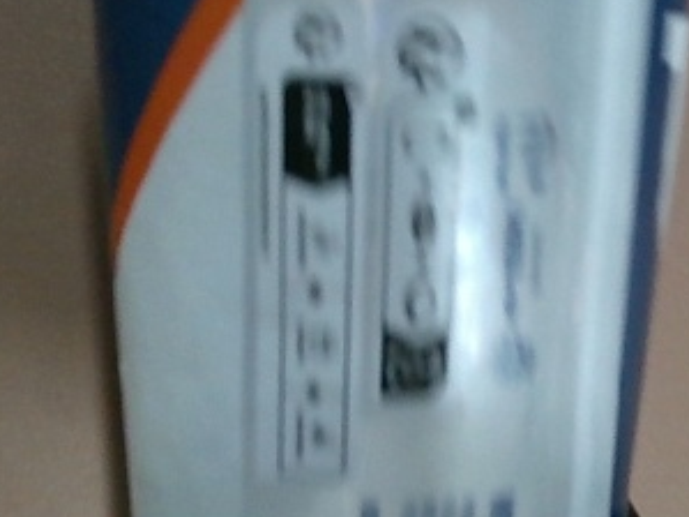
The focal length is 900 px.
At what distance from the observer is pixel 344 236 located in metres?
0.09

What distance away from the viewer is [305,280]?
3.65 inches

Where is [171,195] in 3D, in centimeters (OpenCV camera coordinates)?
(-1.8, -0.7, 9.6)

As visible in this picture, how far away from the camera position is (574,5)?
90mm

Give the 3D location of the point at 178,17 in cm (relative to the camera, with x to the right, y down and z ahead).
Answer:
(-1.7, -2.4, 9.1)

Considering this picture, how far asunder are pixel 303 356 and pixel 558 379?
0.093 ft

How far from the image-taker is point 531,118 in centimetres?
9.1

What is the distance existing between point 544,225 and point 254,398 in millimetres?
36

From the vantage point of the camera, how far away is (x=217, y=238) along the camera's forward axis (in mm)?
95

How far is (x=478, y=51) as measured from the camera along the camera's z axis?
0.09 metres

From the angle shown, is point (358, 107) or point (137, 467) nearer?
point (358, 107)

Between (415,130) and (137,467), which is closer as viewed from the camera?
(415,130)

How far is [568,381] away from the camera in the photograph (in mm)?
100

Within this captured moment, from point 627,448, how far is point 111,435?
0.11 meters

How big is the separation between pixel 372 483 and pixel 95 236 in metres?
0.10

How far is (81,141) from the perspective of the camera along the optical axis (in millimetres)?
178

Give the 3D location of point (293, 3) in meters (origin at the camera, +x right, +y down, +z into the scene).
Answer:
(-0.005, -0.025, 0.086)

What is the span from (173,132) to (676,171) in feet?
0.45

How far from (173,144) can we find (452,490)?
0.05 metres

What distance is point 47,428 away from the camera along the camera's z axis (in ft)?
0.60
